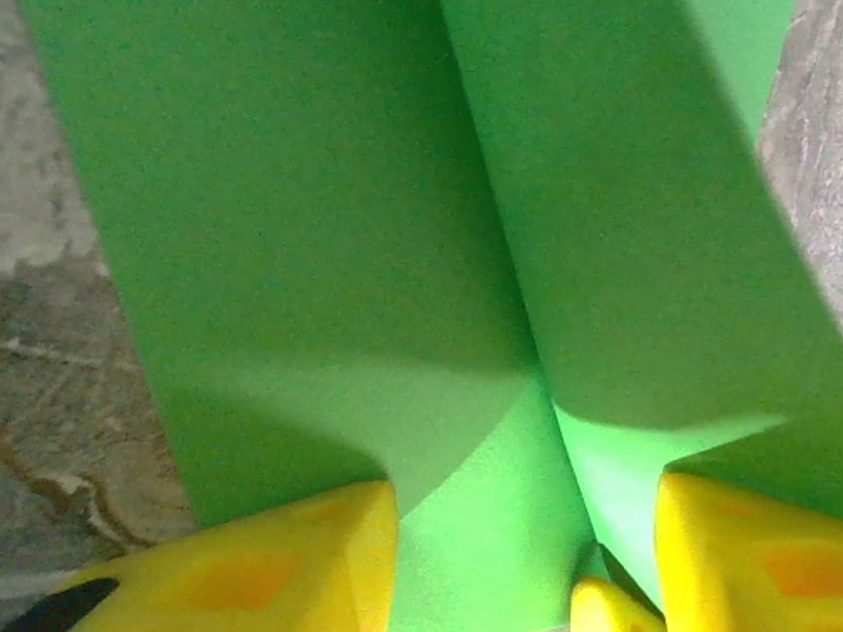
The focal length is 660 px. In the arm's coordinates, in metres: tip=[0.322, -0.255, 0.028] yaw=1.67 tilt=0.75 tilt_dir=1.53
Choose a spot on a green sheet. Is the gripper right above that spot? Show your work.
Green sheet: pixel (271, 97)
Going straight down, the gripper lands at: (471, 468)
Offset right in the picture: about -0.019 m
Offset up in the picture: about 0.060 m
Picture right, in the arm's axes = (cos(yaw), sin(yaw)) = (cos(1.67), sin(1.67)) = (-0.099, 0.995)
Picture up, in the arm's axes = (-sin(yaw), cos(yaw)) = (-0.995, -0.099)
Move = offset right * picture right + offset up * picture up = -0.019 * (-0.099, 0.995) + 0.060 * (-0.995, -0.099) = (-0.058, -0.025) m
Goal = tip + move = (0.322, -0.255) + (-0.058, -0.025) = (0.264, -0.280) m
Length of the move = sqrt((-0.058)^2 + (-0.025)^2) = 0.063 m
Lined up (within 0.02 m)? 0.063 >= 0.02, so no
